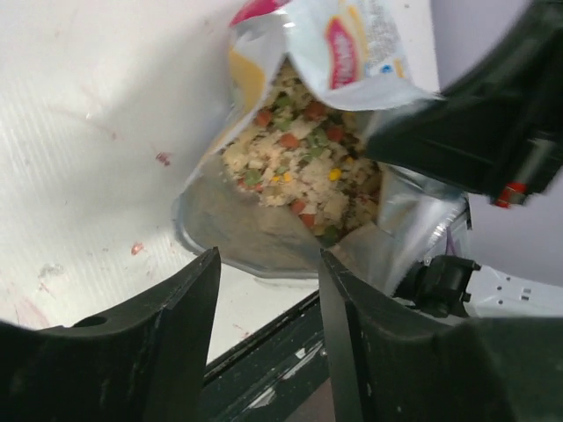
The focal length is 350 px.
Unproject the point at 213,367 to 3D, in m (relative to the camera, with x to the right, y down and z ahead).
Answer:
(-0.082, 0.177, 0.400)

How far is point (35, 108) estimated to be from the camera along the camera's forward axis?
0.278 meters

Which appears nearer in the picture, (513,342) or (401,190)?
(513,342)

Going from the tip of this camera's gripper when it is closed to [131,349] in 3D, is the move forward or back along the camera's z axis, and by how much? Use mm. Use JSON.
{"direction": "back", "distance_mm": 87}

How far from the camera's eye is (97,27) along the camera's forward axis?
11.86 inches

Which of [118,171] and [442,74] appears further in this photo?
[442,74]

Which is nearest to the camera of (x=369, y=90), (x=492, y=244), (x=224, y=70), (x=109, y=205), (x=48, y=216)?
(x=369, y=90)

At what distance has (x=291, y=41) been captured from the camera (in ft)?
0.645

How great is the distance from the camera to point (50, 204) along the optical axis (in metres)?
0.289

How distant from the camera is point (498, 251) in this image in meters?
0.747

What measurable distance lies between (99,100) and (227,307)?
0.830ft

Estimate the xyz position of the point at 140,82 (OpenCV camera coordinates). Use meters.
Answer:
(-0.137, -0.127, 0.327)

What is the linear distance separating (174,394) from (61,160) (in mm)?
277

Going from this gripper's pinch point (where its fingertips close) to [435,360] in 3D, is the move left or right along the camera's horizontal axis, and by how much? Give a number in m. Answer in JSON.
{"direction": "right", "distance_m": 0.026}

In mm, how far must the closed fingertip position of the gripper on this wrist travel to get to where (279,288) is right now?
313

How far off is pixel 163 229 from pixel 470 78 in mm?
293

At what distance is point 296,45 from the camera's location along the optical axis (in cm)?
19.9

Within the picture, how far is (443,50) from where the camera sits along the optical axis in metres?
0.666

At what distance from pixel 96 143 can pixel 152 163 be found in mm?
52

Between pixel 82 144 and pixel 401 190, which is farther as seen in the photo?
pixel 82 144

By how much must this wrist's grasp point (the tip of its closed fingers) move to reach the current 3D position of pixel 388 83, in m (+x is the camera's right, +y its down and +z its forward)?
(0.068, -0.097, 0.053)

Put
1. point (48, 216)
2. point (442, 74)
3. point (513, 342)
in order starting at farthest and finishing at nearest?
point (442, 74), point (48, 216), point (513, 342)

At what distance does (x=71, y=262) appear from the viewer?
0.301 metres

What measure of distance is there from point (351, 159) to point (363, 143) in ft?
0.235

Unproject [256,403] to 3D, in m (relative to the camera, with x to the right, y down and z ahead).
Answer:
(-0.035, 0.242, 0.440)

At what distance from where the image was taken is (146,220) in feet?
1.115

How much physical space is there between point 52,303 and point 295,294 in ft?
0.921
